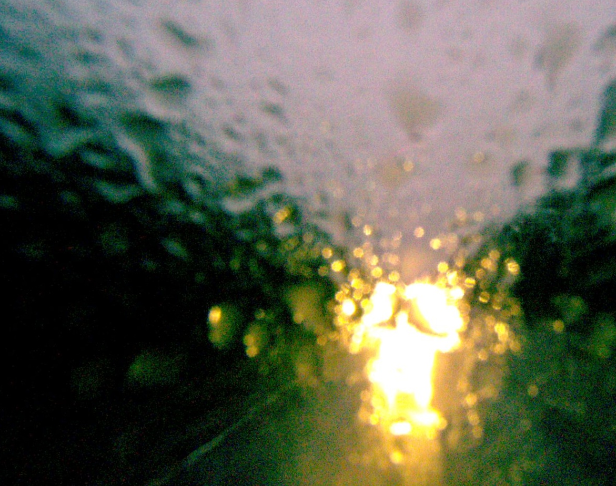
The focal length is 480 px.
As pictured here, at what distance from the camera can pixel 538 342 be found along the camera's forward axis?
13504 mm

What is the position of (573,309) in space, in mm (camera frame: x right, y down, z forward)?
(15067, 3636, 24938)

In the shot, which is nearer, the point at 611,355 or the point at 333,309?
the point at 611,355

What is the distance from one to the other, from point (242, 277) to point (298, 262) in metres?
4.47

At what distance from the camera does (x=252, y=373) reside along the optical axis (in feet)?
35.1

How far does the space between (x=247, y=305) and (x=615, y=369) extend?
18.3 meters

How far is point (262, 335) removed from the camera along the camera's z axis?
24.8 m

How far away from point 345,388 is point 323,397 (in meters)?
0.84

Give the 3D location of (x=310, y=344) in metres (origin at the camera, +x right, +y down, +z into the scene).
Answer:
(0.05, 3.43, 16.31)

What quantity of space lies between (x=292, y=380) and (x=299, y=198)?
6196 cm

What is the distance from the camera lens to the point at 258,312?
83.0 ft

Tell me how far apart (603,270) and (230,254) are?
2136cm

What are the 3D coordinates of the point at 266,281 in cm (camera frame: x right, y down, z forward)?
(-234, 229, 2867)

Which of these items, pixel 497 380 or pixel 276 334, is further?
pixel 276 334

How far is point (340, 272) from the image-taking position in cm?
6465

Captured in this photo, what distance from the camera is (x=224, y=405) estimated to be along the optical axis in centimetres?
779

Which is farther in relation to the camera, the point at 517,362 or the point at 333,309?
the point at 333,309

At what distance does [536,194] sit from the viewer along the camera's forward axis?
36.3m

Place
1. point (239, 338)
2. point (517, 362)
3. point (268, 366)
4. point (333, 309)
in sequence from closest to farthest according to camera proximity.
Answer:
point (517, 362), point (268, 366), point (239, 338), point (333, 309)

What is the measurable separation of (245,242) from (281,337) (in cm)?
619

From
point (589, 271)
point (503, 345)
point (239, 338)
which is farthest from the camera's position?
point (589, 271)

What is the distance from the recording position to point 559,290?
32.4 m

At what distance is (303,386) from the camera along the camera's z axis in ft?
29.1
